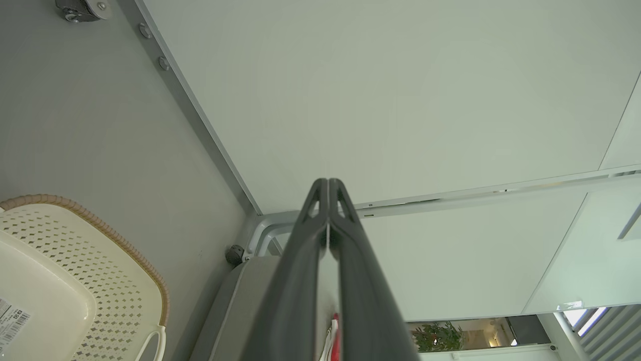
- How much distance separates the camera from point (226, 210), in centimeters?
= 82.7
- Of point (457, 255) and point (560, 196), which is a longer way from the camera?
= point (457, 255)
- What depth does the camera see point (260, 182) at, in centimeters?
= 81.7
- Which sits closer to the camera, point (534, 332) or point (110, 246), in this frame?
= point (110, 246)
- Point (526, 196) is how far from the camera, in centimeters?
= 75.2
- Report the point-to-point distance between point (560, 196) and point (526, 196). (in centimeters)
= 10.8
